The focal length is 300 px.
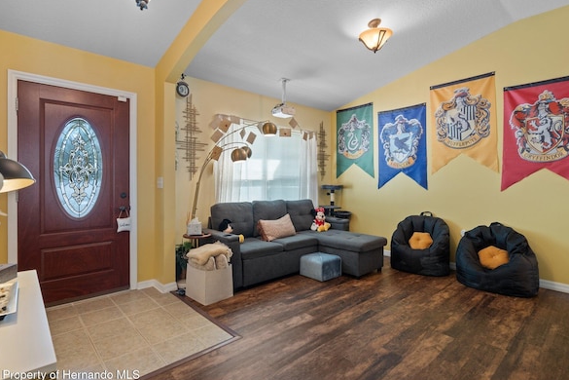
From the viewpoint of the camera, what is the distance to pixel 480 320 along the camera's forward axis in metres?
2.83

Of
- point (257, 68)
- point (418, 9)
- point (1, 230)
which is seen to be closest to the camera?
point (1, 230)

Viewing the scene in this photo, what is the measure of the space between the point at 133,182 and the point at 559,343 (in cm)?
419

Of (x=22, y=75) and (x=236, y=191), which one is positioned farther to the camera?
(x=236, y=191)

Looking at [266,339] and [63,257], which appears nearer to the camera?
[266,339]

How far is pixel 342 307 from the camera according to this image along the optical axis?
3042mm

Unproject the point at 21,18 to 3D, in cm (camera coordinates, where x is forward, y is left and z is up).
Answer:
(243, 225, 147)

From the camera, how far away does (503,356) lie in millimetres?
2258

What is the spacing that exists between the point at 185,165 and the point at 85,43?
166 centimetres

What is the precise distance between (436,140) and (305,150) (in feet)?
6.91

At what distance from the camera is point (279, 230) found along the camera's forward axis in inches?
164

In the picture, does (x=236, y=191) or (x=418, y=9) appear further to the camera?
(x=236, y=191)

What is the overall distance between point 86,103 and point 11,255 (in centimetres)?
159

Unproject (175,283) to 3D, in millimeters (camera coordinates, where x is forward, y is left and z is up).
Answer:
(3455, 1288, -1092)

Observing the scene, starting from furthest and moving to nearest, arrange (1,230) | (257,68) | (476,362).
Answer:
(257,68) → (1,230) → (476,362)

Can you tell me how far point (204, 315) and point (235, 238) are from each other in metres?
0.88

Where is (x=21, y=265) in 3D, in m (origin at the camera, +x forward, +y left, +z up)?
(2.70, 2.46, -0.71)

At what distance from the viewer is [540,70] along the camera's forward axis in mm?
3660

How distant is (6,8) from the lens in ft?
7.62

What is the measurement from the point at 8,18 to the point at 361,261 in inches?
172

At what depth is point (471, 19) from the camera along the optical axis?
142 inches

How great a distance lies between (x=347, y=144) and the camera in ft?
18.7

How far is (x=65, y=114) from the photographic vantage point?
287cm
